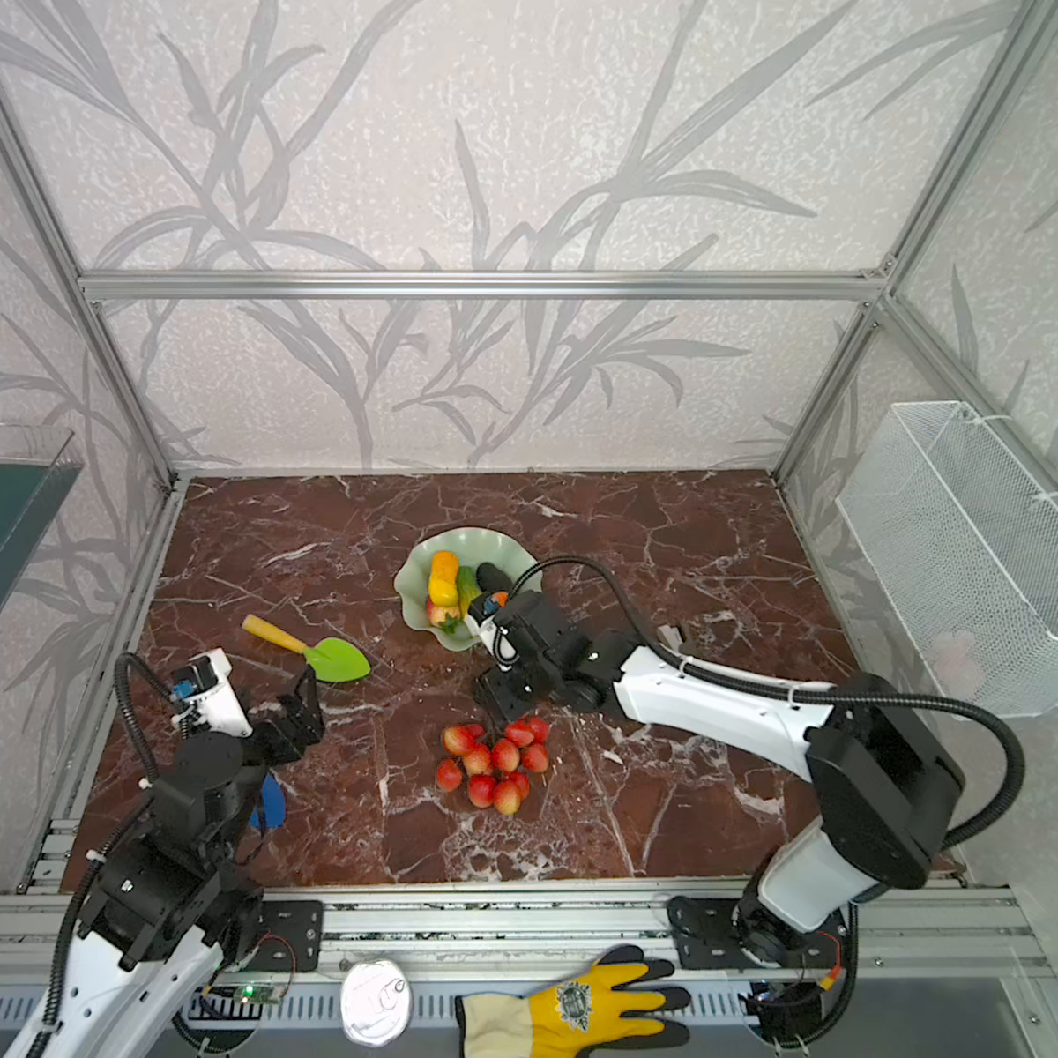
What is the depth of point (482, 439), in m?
1.224
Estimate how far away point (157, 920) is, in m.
0.512
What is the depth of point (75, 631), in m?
0.997
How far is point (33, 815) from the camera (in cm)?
89.1
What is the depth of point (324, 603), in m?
1.055
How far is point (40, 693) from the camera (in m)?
0.908
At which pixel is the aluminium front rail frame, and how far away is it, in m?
(933, 978), 0.739 m
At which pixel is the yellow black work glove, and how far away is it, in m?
(607, 1009), 0.693 m
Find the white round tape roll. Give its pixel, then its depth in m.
(376, 994), 0.672 m
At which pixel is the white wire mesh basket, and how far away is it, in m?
(980, 614), 0.802 m
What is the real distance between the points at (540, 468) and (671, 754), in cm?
58.3
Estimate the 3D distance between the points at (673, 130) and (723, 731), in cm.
74.1
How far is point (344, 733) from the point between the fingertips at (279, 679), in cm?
20.4
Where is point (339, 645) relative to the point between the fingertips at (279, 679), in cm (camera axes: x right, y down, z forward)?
3.0, 0.5, 24.5
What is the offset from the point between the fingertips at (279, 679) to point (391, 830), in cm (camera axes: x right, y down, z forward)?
12.4, 21.3, 8.0
